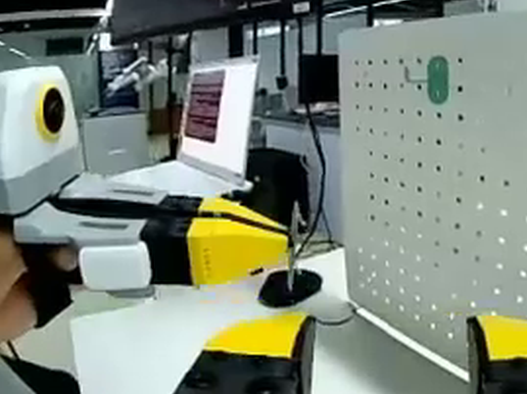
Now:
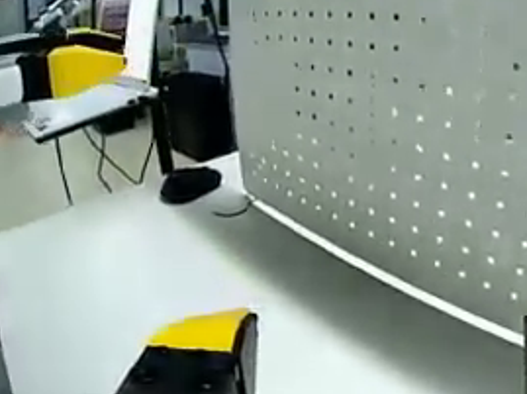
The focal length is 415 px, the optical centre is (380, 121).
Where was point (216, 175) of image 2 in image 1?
[316, 278]
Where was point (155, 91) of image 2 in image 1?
[249, 184]
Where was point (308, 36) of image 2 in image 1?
[434, 164]
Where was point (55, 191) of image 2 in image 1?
hidden
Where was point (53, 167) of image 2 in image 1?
hidden
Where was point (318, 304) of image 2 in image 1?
out of view
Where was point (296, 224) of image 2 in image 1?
[403, 336]
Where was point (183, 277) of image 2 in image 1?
hidden
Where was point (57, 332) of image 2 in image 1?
out of view
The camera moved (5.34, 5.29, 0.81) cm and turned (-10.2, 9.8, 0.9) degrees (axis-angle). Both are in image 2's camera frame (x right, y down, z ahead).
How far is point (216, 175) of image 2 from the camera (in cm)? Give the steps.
Same point in image 1: (316, 278)
Lens distortion: too large to triangulate
Depth by eye: about 59.8 cm
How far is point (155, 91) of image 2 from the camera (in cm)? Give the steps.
Same point in image 1: (249, 184)
Lens distortion: too large to triangulate
Depth by eye: about 70.2 cm
